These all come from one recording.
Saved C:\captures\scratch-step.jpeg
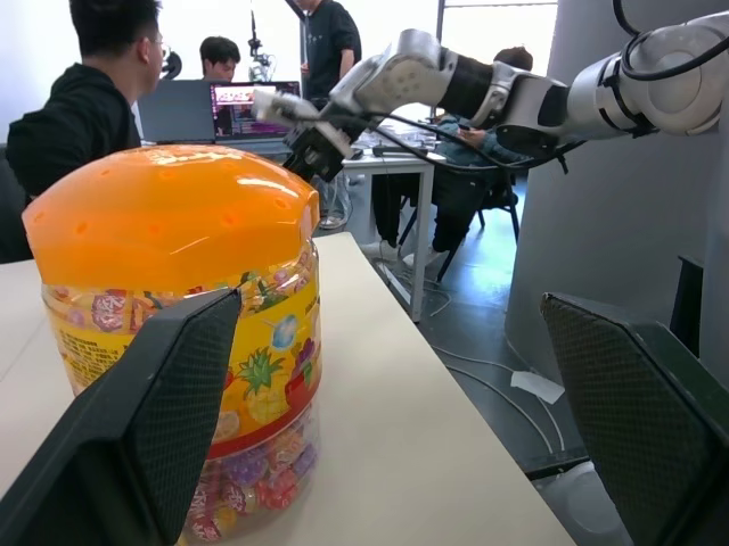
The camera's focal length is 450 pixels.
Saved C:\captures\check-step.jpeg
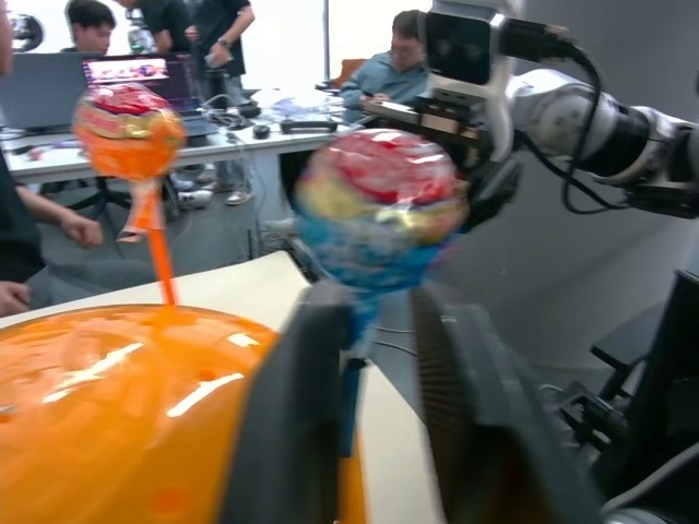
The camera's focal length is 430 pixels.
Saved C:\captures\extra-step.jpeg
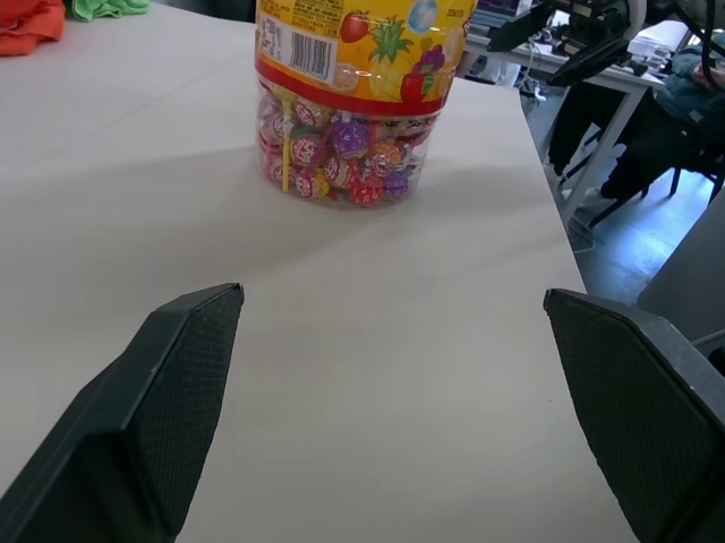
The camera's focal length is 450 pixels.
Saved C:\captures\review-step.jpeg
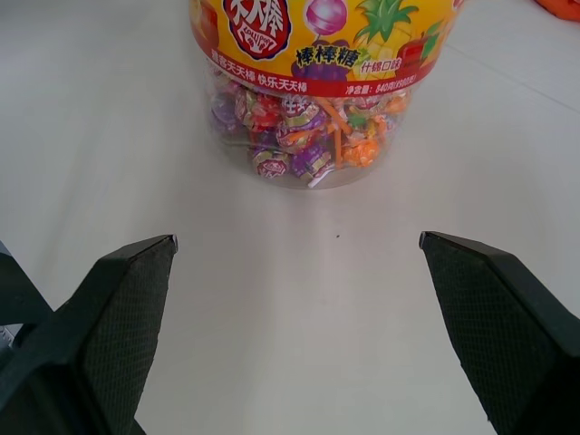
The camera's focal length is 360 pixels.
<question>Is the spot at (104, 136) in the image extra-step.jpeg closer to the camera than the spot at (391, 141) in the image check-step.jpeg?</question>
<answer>No.</answer>
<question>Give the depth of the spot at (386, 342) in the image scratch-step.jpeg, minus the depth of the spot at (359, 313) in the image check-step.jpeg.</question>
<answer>36.9 cm.</answer>
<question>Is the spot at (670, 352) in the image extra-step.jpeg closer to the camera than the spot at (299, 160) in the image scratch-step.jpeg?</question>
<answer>Yes.</answer>
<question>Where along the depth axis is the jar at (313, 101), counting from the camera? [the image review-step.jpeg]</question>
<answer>17.1 cm.</answer>
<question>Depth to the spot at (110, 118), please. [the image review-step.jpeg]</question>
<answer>26.7 cm.</answer>
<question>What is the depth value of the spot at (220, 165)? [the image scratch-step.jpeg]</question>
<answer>20.7 cm.</answer>
